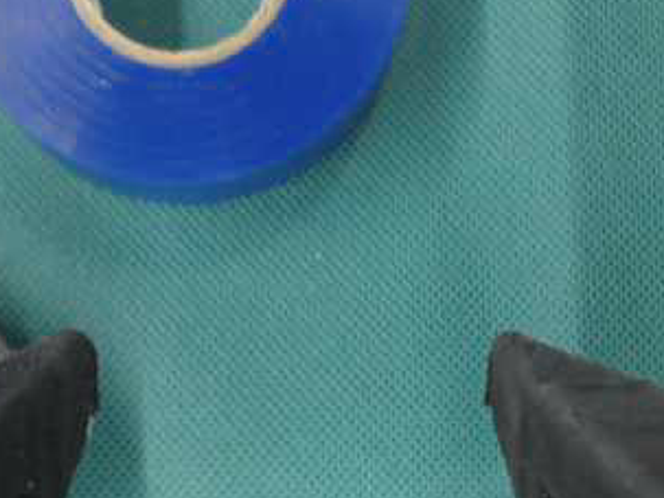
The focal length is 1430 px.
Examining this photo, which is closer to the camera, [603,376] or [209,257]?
[603,376]

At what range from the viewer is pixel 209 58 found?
0.746 feet

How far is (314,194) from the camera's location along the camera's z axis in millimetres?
242

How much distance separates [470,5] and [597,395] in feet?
0.438

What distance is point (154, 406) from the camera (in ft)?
0.774

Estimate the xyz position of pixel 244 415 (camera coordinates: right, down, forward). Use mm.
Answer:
(-15, 28, 236)

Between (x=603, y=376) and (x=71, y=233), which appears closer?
(x=603, y=376)

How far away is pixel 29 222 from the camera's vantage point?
0.792ft

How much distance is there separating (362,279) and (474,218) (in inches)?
0.85

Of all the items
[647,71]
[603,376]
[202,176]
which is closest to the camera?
[603,376]

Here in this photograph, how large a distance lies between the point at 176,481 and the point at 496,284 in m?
0.063

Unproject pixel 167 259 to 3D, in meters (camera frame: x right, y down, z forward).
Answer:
(-0.028, 0.002, 0.240)

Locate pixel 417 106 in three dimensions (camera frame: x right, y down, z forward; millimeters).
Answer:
(15, -24, 244)

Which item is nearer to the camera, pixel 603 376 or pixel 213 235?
pixel 603 376

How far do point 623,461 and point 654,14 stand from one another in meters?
0.153

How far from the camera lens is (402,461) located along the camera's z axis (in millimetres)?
234

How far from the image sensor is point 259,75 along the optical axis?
0.227 meters

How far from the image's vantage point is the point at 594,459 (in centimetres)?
11.4

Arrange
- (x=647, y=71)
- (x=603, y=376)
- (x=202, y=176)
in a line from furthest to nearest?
(x=647, y=71) → (x=202, y=176) → (x=603, y=376)

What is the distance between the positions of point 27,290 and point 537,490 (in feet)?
0.416

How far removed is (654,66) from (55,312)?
0.110 meters

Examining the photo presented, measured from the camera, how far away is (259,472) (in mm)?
234

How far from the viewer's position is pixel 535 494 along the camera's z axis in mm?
137
